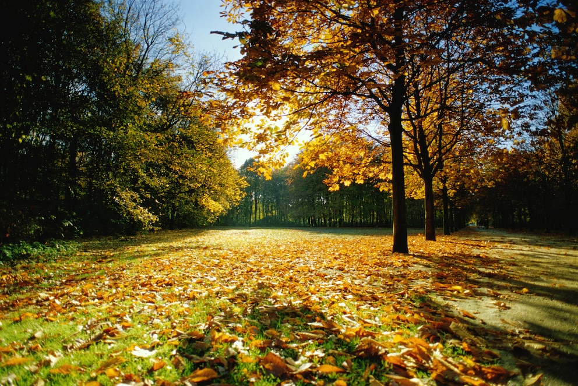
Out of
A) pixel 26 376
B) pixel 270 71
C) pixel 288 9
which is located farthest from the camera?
pixel 288 9

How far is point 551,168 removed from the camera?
19.9 metres

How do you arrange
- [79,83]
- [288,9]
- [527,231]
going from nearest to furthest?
[288,9]
[79,83]
[527,231]

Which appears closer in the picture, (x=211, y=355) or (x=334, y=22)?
(x=211, y=355)

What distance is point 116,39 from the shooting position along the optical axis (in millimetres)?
12695

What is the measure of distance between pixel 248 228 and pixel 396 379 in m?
38.6

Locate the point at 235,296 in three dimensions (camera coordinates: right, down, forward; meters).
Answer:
(-0.84, 1.63, 4.06)

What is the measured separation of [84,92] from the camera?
11.8 m

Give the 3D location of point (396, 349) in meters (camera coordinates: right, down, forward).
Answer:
(0.97, 1.42, 2.33)

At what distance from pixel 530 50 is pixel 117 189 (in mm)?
15201

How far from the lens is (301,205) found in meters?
53.5

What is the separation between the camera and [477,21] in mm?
5176

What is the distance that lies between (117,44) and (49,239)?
376 inches

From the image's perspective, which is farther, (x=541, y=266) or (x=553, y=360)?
(x=541, y=266)

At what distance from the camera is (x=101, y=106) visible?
12016 mm

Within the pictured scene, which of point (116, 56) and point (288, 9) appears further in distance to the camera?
point (116, 56)

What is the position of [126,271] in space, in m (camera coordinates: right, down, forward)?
(-3.73, 1.80, 5.90)

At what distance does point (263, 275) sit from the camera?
220 inches

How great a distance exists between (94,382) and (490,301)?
4.61 m

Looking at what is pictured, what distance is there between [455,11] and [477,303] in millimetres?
6127

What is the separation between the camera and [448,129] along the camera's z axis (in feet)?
47.9

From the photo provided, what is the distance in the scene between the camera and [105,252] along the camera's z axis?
9141mm

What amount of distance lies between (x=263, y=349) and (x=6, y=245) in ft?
31.7
